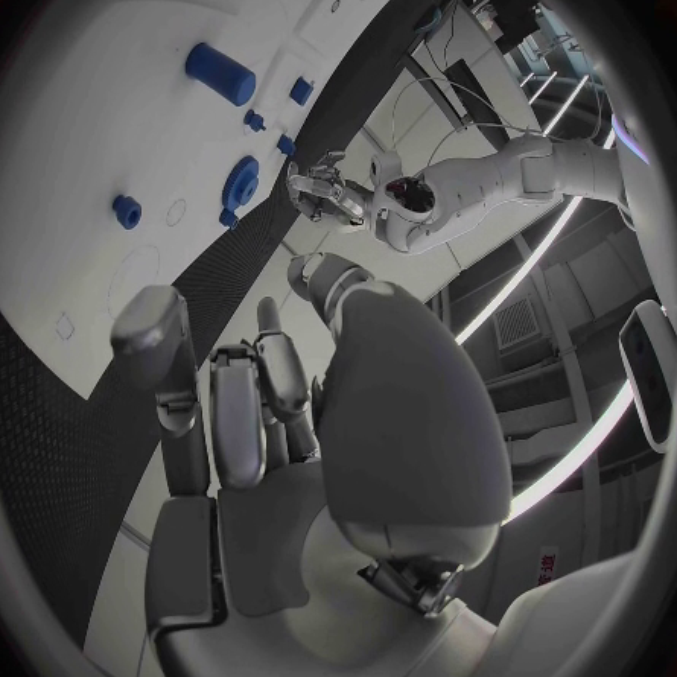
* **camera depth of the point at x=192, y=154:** 11 cm.
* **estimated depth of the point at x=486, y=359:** 234 cm.
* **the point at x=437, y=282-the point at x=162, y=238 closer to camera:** The point at x=162, y=238.
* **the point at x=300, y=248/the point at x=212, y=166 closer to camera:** The point at x=212, y=166.
